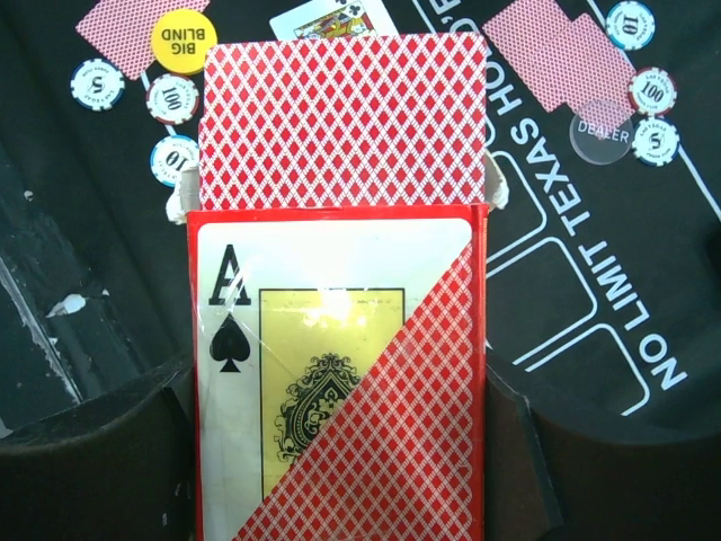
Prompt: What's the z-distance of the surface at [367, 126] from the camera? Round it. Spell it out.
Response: Eleven centimetres.

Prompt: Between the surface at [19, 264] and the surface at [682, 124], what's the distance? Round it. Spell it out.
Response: Fifty-three centimetres.

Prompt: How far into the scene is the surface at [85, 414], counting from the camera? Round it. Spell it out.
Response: Eight centimetres.

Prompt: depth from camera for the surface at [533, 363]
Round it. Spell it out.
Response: Thirty-eight centimetres.

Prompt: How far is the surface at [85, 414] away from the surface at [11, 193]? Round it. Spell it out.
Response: Thirty-seven centimetres.

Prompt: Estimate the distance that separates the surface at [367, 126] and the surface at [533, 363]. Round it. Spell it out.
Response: Thirty-two centimetres.

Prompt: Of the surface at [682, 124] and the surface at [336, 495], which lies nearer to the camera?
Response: The surface at [336, 495].

